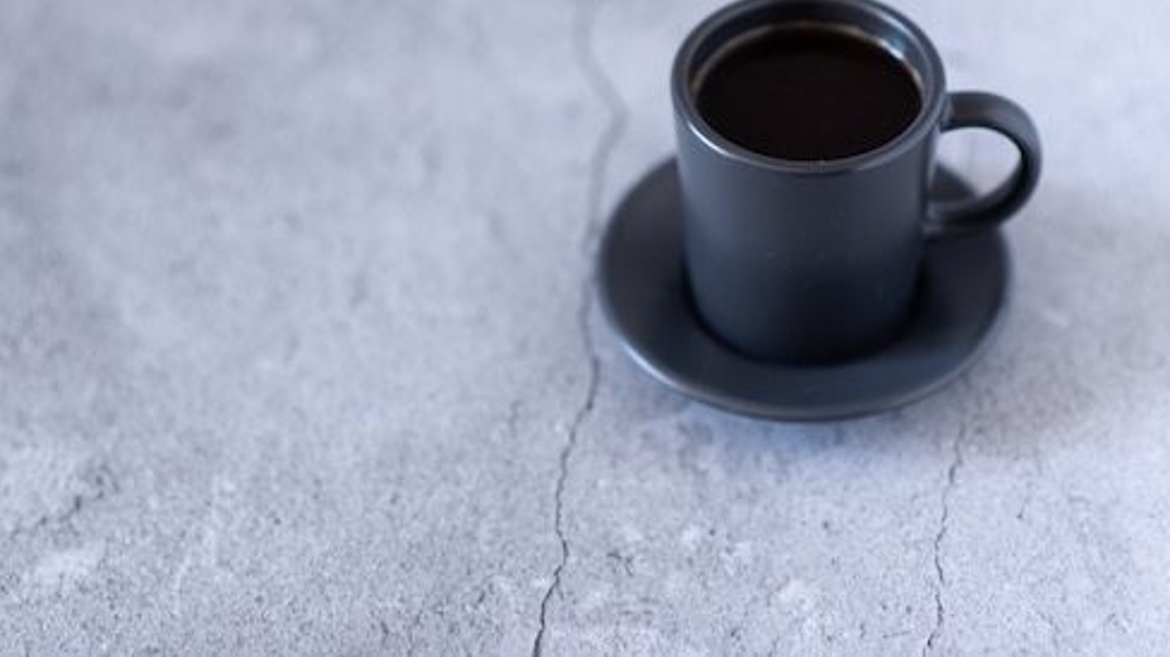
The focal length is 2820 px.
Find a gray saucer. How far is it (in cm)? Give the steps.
Pixel: (794, 387)
Opposite edges: (602, 296), (991, 339)
Apparent span = √((991 − 602)² + (339 − 296)²) = 391 px
True span ≈ 10.9 cm
Distance from the camera = focal length × true span ÷ apparent span = 2820 × 10.9 ÷ 391 = 78.6 cm
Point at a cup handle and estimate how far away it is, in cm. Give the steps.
Pixel: (1012, 185)
Opposite edges: (972, 231), (1005, 99)
Apparent span = √((1005 − 972)² + (231 − 99)²) = 136 px
True span ≈ 3.7 cm
Distance from the camera = focal length × true span ÷ apparent span = 2820 × 3.7 ÷ 136 = 76.7 cm
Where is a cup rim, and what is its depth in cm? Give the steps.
Pixel: (828, 13)
Opposite edges: (672, 63), (943, 73)
Apparent span = √((943 − 672)² + (73 − 63)²) = 271 px
True span ≈ 7.3 cm
Distance from the camera = focal length × true span ÷ apparent span = 2820 × 7.3 ÷ 271 = 76.0 cm
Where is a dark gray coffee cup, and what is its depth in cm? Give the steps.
Pixel: (825, 209)
Opposite edges: (744, 348), (917, 27)
Apparent span = √((917 − 744)² + (348 − 27)²) = 365 px
True span ≈ 9.7 cm
Distance from the camera = focal length × true span ÷ apparent span = 2820 × 9.7 ÷ 365 = 74.9 cm
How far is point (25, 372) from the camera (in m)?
0.819
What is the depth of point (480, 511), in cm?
77.8
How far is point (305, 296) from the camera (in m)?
0.834
